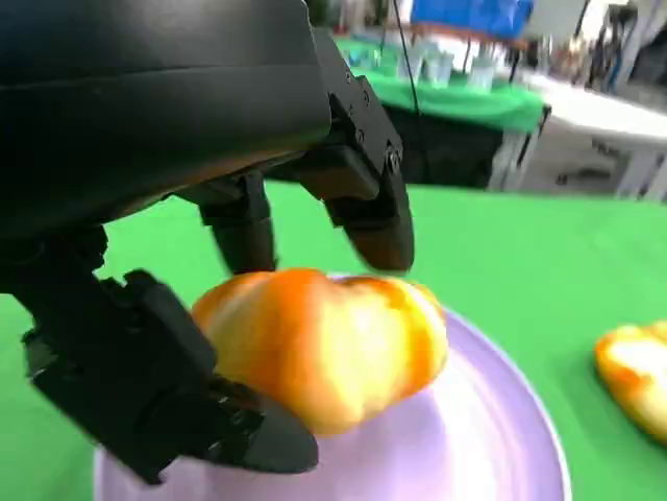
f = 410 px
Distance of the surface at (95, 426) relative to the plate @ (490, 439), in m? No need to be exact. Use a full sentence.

The estimated distance from the surface at (95, 426) to the plate @ (490, 439) is 0.18m.

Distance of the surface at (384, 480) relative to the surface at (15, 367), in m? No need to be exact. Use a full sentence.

The estimated distance from the surface at (384, 480) to the surface at (15, 367) is 0.19m.

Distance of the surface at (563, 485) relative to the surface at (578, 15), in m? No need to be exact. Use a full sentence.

The estimated distance from the surface at (563, 485) to the surface at (578, 15) is 1.21m.

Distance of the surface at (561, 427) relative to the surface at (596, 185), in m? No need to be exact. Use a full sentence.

The estimated distance from the surface at (561, 427) to the surface at (596, 185) is 3.39m.

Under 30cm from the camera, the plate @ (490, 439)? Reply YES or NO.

YES.

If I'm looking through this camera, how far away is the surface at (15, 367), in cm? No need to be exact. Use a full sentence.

The surface at (15, 367) lies at roughly 21cm from the camera.

